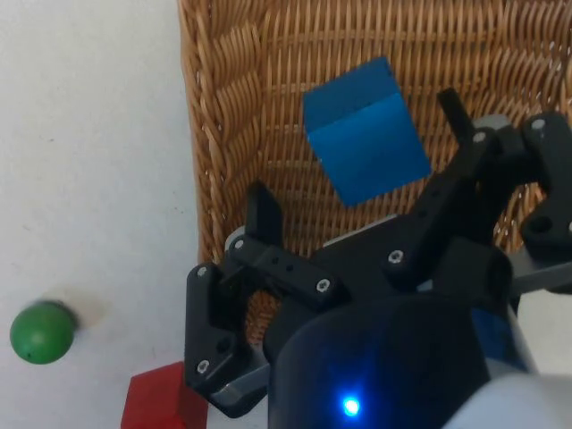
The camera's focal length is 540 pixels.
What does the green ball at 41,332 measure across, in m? Around 0.043 metres
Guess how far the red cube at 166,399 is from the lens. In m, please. Around 0.429 metres
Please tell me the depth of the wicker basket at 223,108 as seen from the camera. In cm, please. Around 27.0 centimetres
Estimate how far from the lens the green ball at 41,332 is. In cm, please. Around 38.3 centimetres
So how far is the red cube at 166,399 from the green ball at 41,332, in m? Around 0.109 metres
